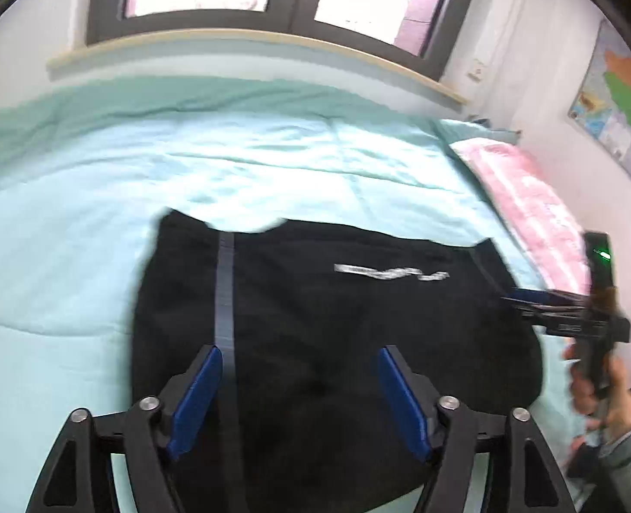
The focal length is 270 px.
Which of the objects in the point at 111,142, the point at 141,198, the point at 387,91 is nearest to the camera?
the point at 141,198

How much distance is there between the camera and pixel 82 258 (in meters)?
0.269

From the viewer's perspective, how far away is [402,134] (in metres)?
0.734

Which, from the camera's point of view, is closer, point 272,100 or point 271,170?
point 271,170

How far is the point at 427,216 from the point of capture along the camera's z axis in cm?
55.0

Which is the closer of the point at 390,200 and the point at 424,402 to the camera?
the point at 424,402

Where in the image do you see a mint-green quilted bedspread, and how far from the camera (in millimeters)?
(229, 155), 497 millimeters

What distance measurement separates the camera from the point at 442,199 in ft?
2.012

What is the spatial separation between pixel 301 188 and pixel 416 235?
0.773 feet

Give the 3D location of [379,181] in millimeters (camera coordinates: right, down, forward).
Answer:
(147, -173, 584)

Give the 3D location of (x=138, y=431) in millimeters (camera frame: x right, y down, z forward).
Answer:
(-49, 47, 49)

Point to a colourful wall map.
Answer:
(619, 112)

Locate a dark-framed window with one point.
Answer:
(291, 7)

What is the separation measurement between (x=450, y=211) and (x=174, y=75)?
0.804 m

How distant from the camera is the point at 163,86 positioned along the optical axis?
1.696 feet

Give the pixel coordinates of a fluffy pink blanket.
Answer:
[533, 207]

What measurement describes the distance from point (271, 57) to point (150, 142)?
0.401 meters

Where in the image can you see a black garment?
(317, 349)

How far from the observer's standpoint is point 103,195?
348 mm

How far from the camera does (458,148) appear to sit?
0.725 metres

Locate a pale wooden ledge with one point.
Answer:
(264, 35)

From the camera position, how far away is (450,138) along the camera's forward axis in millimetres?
753

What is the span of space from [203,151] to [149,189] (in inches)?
5.95
